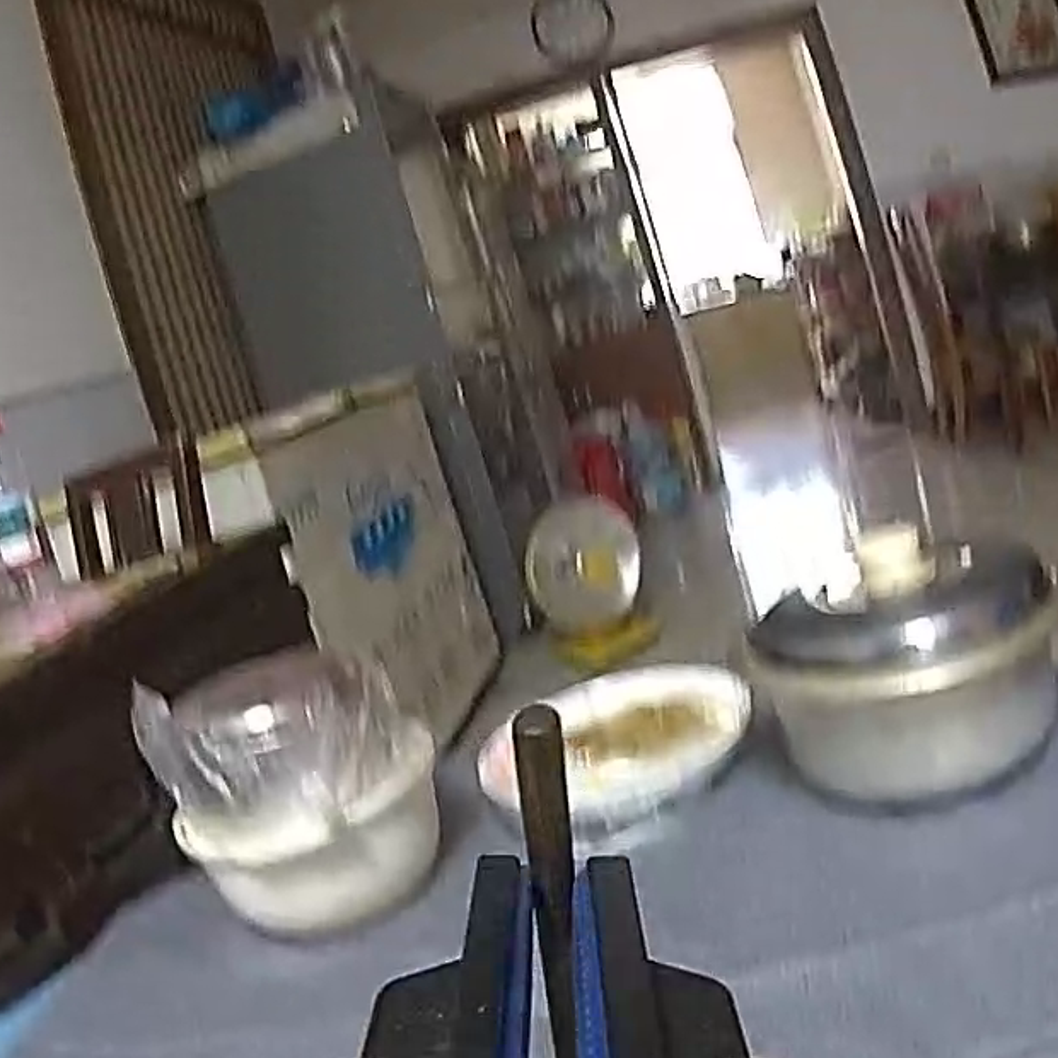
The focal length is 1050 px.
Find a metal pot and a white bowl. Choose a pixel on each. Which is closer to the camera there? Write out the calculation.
Metal pot: pixel (913, 681), depth ≈ 54.6 cm
White bowl: pixel (308, 881), depth ≈ 62.3 cm
Compare the depths: 54.6 < 62.3
Closer: metal pot
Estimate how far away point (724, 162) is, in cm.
465.9
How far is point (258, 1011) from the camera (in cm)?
57.4
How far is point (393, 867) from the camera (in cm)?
64.7
